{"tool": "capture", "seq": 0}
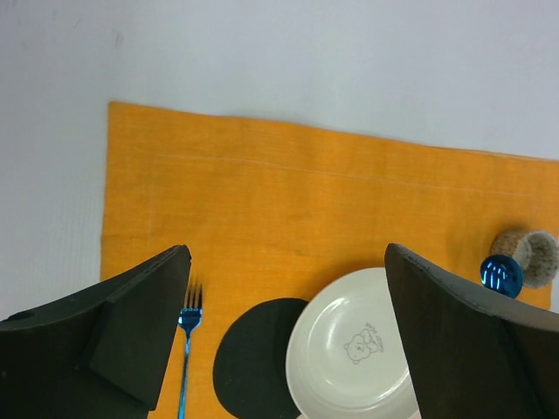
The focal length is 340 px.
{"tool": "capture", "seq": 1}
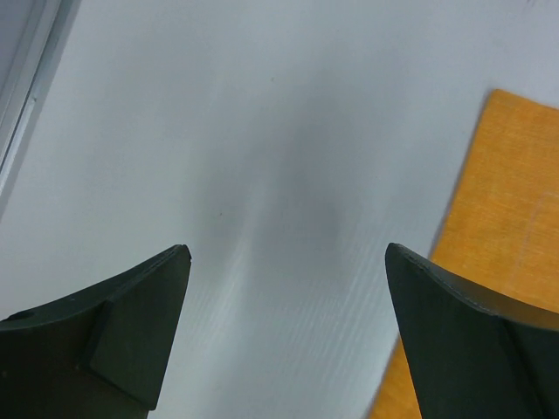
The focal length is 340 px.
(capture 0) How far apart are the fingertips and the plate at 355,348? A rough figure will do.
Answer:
It measures 12 inches.
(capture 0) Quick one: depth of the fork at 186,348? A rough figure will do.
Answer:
The depth is 14 inches.
